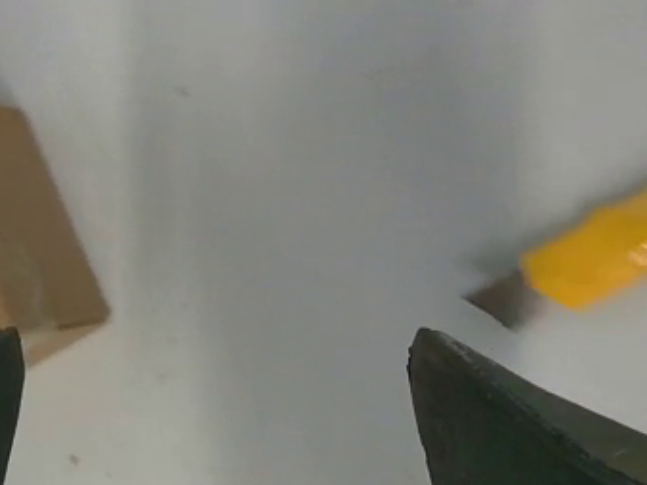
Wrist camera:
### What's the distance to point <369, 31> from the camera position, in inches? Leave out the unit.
10.5

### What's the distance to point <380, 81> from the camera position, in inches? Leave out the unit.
10.5

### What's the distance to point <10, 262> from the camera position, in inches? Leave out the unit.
10.1

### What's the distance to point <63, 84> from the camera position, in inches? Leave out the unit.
12.1

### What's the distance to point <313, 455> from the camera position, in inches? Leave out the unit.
10.7

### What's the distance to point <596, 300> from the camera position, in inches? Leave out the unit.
9.4

